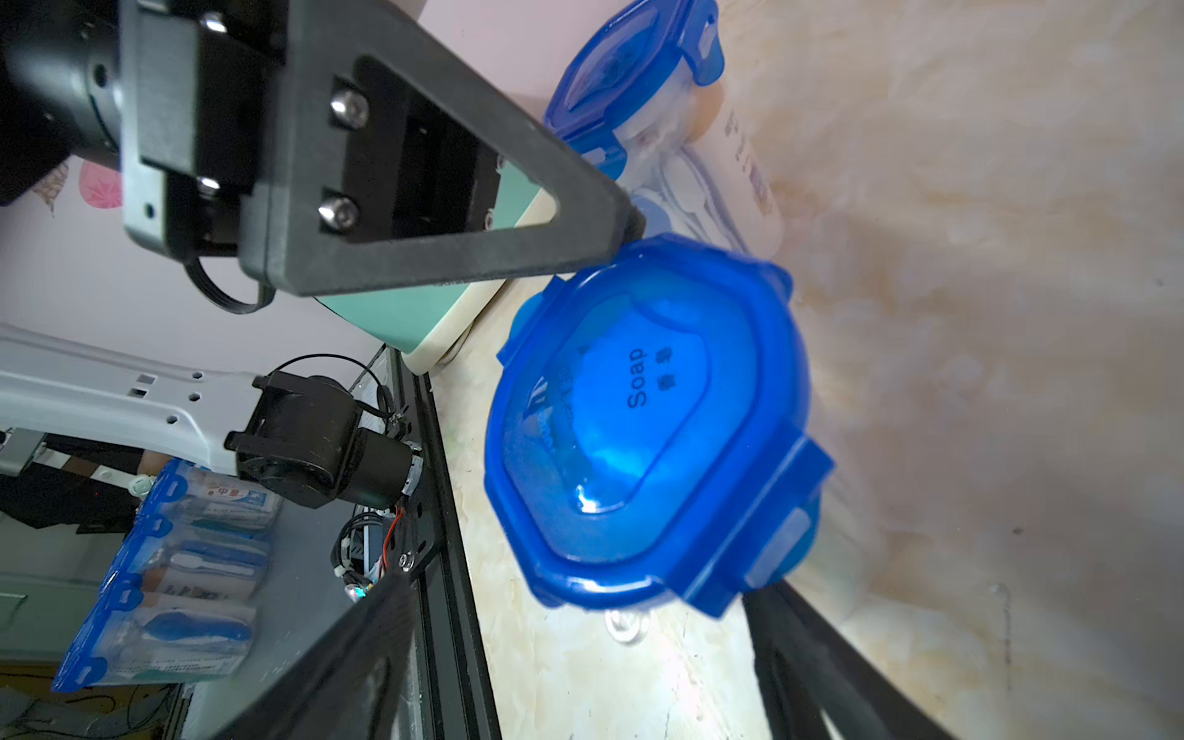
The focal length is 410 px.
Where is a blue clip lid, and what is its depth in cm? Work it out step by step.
Position in the image: (647, 436)
Edges: (649, 609), (673, 234)
Span in pixels = √((673 - 649)² + (609 - 234)²) = 376 px
True span ≈ 7.9 cm
Depth = focal length · true span / span in pixels = 410 · 7.9 / 376 = 8.6 cm
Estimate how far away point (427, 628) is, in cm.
32.3
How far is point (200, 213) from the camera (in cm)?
9.8
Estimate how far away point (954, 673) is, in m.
0.143
